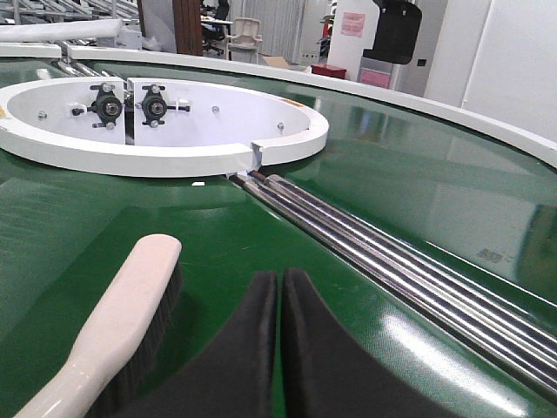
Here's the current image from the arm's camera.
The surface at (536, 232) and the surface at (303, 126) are 49 centimetres apart.
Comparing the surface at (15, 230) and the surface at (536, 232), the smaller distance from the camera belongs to the surface at (15, 230).
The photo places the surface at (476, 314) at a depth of 41 centimetres.
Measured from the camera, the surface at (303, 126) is 93 centimetres away.
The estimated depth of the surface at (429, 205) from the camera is 65 centimetres.
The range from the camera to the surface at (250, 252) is 46 centimetres.
